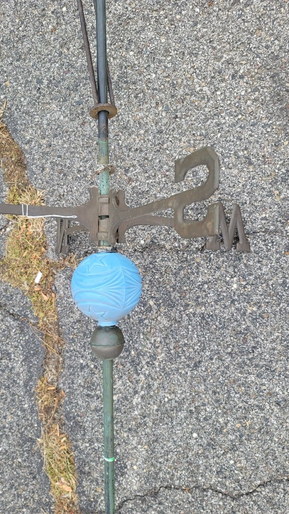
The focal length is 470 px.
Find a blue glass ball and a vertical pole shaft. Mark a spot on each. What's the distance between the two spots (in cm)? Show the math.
Blue glass ball: pixel (106, 287), depth ≈ 70.9 cm
Vertical pole shaft: pixel (104, 190), depth ≈ 74.7 cm
Difference across the image ≈ 15.1 cm
Depth difference = 74.7 - 70.9 = 3.8 cm
Distance = √(difference across the image² + depth difference²) = √(15.1² + 3.8²) = 15.6 cm
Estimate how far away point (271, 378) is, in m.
0.895
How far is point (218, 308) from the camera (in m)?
0.918
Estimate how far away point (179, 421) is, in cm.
91.8
